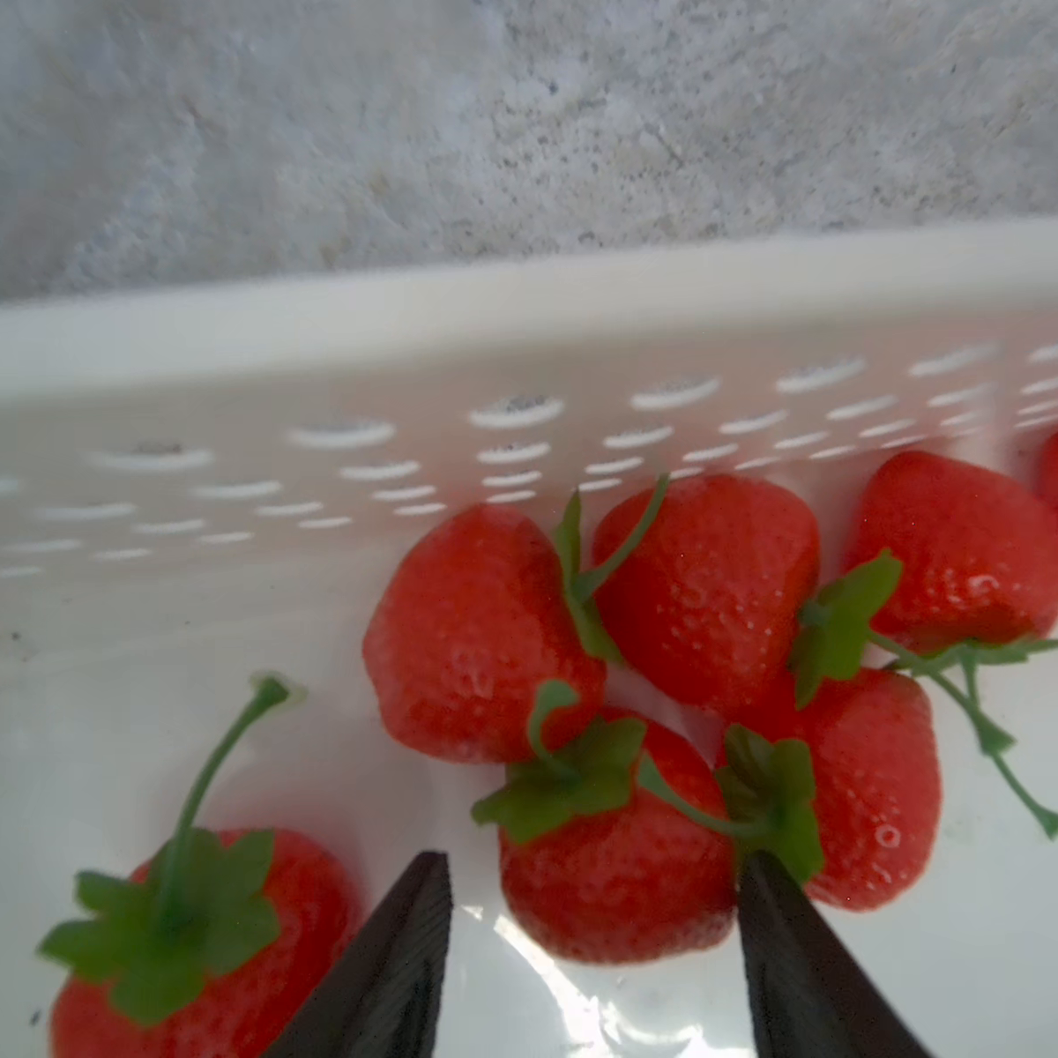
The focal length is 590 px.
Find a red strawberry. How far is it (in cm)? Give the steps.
Pixel: (866, 725)
Endpoints: (827, 684), (901, 892)
Size in pixels = √((901 - 827)² + (892 - 684)²) = 221 px
Actual size ≈ 3.4 cm
Depth = focal length × actual size / size in pixels = 590 × 3.4 / 221 = 9.1 cm
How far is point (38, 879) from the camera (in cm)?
10.7
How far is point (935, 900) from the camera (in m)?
0.133
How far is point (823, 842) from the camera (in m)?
0.095
